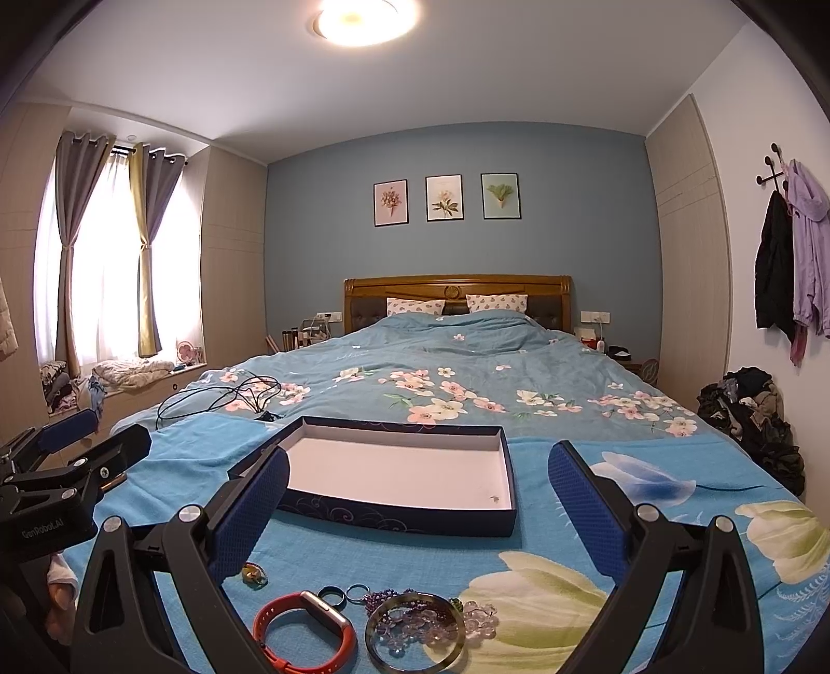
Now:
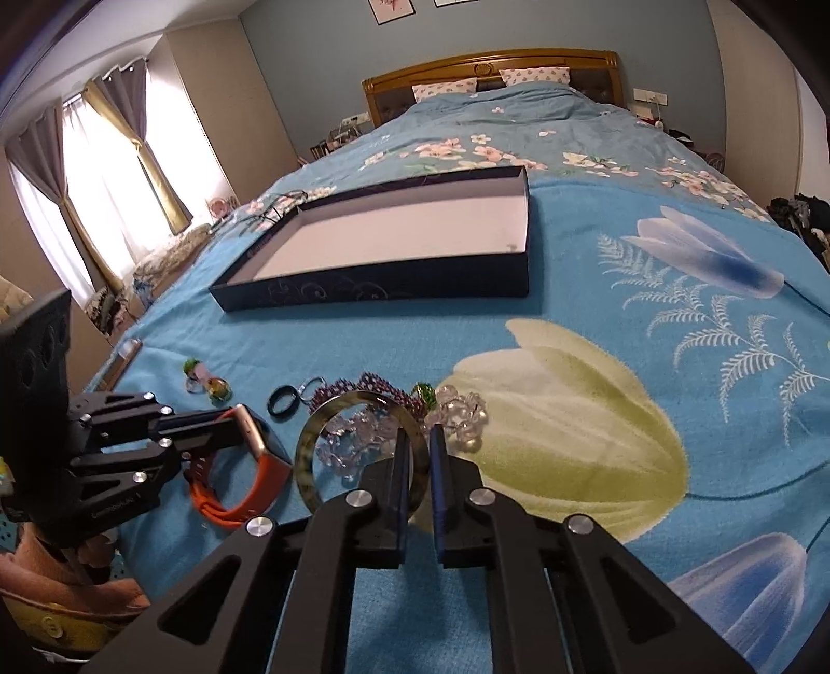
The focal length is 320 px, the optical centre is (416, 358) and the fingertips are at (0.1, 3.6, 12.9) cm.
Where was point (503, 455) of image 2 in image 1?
[509, 631]
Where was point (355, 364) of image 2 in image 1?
[390, 578]
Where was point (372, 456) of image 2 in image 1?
[417, 638]
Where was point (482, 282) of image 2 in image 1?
[481, 528]
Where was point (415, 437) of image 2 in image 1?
[453, 626]
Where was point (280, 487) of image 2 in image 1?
[350, 654]
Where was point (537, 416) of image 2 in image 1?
[527, 608]
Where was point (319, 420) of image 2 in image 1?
[378, 614]
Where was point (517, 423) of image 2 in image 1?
[515, 613]
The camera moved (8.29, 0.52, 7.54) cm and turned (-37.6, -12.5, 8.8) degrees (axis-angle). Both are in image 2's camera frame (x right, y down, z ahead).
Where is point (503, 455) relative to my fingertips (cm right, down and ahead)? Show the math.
In image 1: (509, 631)
Lens distortion: too large to triangulate
Estimated depth ≈ 12.6 cm
Right of the camera ≈ 3.6 cm
Down from the camera ≈ 4.0 cm
From the fingertips = (right, down, depth) - fingertips = (3.6, 4.0, 12.6) - (0.1, 3.6, 12.9) = (3.5, 0.4, -0.3) cm
Would the fingertips close on that exact spot? maybe
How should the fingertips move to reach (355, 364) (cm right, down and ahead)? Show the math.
In image 1: (390, 578)
Lens distortion: noticeable, but triangulation still works here
Without the rotation = (390, 578) rotated by (37.6, 12.5, -8.8) degrees = (474, 338)
Shift in x = 474 - 355 = 119 px
Pixels from centre = 474 - 416 = 58 px
Depth = (focal length * move right - pixels from centre * move ahead) / shift = (320 * 8.29 - 58 * 7.54) / 119 = (2652.8 - 437.32) / 119 = 2215.48 / 119 = 18.6 cm
Right of the camera = (x - centre x) * depth / focal length = (355 - 416) * 18.6 / 320 = -3.5 cm
Down from the camera = (y - centre y) * depth / focal length = (364 - 358) * 18.6 / 320 = 0.3 cm
From the fingertips = (right, down, depth) - fingertips = (-3.5, 0.3, 18.6) - (0.1, 3.6, 12.9) = (-3.6, -3.3, 5.7) cm
Would the fingertips close on that exact spot? no
